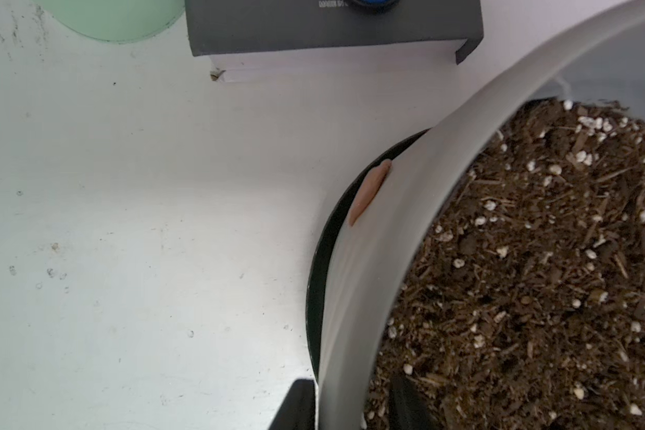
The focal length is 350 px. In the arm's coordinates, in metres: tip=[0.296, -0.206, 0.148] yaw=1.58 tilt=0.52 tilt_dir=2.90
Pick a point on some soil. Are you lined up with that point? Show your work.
Soil: at (587, 280)
Where the gripper would land: (324, 286)
Offset right in the image ≈ 0.098 m
Offset up in the image ≈ 0.020 m
Image right, in the arm's axes = (cos(yaw), sin(yaw)) = (cos(1.58), sin(1.58)) = (-0.009, 1.000)
Image up, in the arm's axes = (-sin(yaw), cos(yaw)) = (-1.000, -0.009)
Move = offset right × image right + offset up × image up = 0.098 × (-0.009, 1.000) + 0.020 × (-1.000, -0.009) = (-0.021, 0.098) m
Goal = tip + move = (0.296, -0.206) + (-0.021, 0.098) = (0.275, -0.108) m
Length of the move = √((-0.021)² + 0.098²) = 0.100 m
Lined up (within 0.02 m)? 0.100 ≥ 0.02, so no
